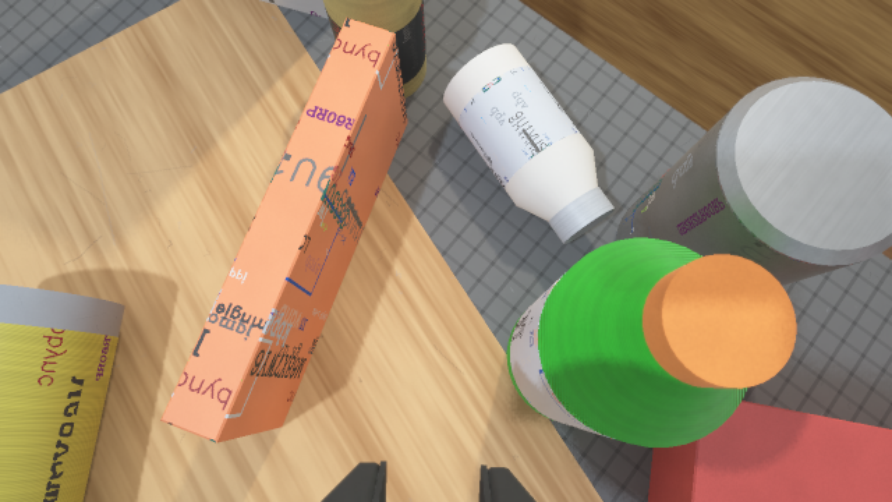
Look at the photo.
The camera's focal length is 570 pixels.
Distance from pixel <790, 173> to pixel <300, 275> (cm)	17.7
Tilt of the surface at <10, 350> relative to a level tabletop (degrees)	29
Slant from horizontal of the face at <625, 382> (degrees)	60
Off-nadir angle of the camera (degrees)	14
